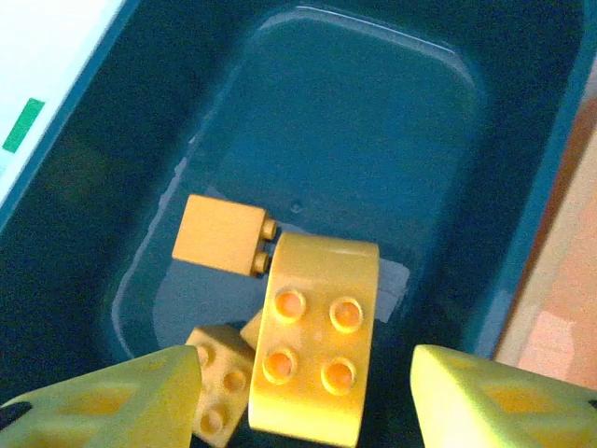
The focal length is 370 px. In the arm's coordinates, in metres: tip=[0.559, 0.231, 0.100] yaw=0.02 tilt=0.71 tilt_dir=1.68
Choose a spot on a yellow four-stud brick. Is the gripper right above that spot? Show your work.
Yellow four-stud brick: pixel (313, 341)
Spot straight below the gripper: (308, 358)
Error right in the image ≈ 0.002 m
Error up in the image ≈ 0.005 m
Image right, in the arm's axes = (cos(yaw), sin(yaw)) = (cos(0.02), sin(0.02)) = (1.000, 0.020)
Image up, in the arm's axes = (-sin(yaw), cos(yaw)) = (-0.020, 1.000)
Move = error right · image right + error up · image up = 0.002 · (1.000, 0.020) + 0.005 · (-0.020, 1.000) = (0.002, 0.005) m
Goal = tip + move = (0.559, 0.231) + (0.002, 0.005) = (0.561, 0.236) m
Length of the move = √(0.002² + 0.005²) = 0.005 m
Lined up (within 0.02 m)? 0.005 < 0.02, so yes
